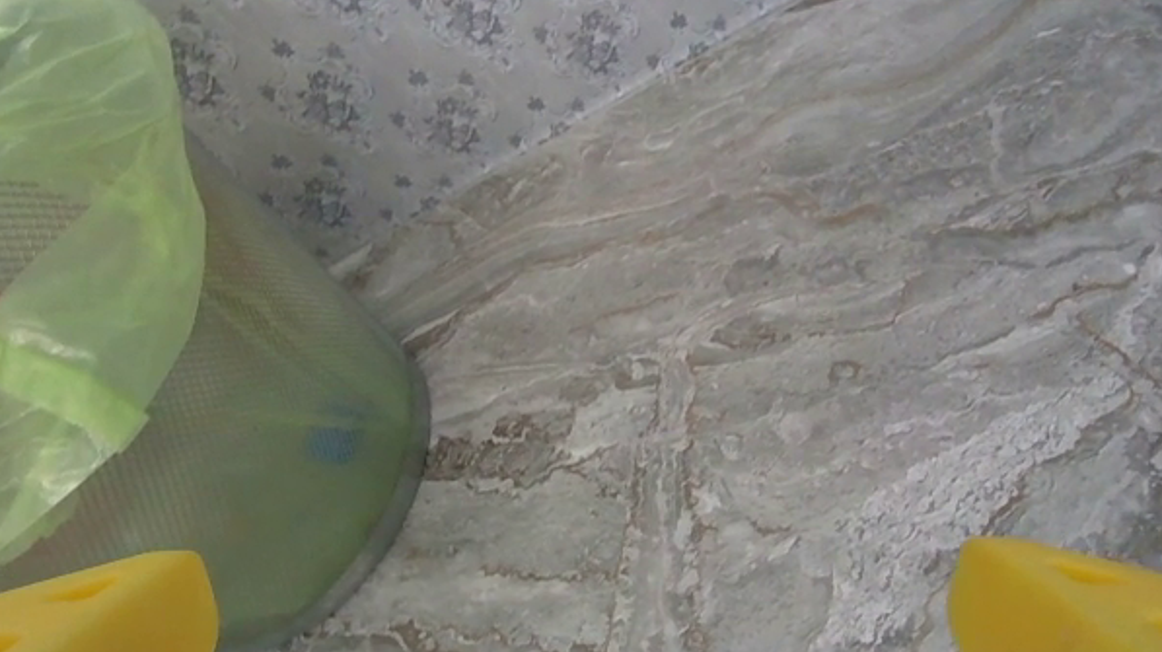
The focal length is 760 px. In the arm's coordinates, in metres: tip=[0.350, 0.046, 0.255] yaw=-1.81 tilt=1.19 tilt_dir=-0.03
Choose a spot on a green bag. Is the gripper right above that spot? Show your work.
Green bag: pixel (65, 257)
Going straight down, the gripper lands: below the picture
Error right in the picture ≈ -0.180 m
Error up in the picture ≈ 0.131 m
Picture right, in the arm's axes = (cos(yaw), sin(yaw)) = (cos(-1.81), sin(-1.81)) = (-0.237, -0.972)
Picture up, in the arm's axes = (-sin(yaw), cos(yaw)) = (0.972, -0.237)
Move = error right × picture right + error up × picture up = -0.180 × (-0.237, -0.972) + 0.131 × (0.972, -0.237) = (0.170, 0.144) m
Goal = tip + move = (0.350, 0.046) + (0.170, 0.144) = (0.520, 0.190) m
Length of the move = √(0.170² + 0.144²) = 0.223 m
Lined up (within 0.02 m)? 0.223 ≥ 0.02, so no
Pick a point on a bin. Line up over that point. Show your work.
Bin: pixel (261, 450)
Going straight down, the gripper lands: below the picture
Error right in the picture ≈ -0.215 m
Error up in the picture ≈ 0.129 m
Picture right, in the arm's axes = (cos(yaw), sin(yaw)) = (cos(-1.81), sin(-1.81)) = (-0.237, -0.972)
Picture up, in the arm's axes = (-sin(yaw), cos(yaw)) = (0.972, -0.237)
Move = error right × picture right + error up × picture up = -0.215 × (-0.237, -0.972) + 0.129 × (0.972, -0.237) = (0.176, 0.178) m
Goal = tip + move = (0.350, 0.046) + (0.176, 0.178) = (0.526, 0.224) m
Length of the move = √(0.176² + 0.178²) = 0.250 m
Lined up before the move (within 0.02 m)? 0.250 ≥ 0.02, so no
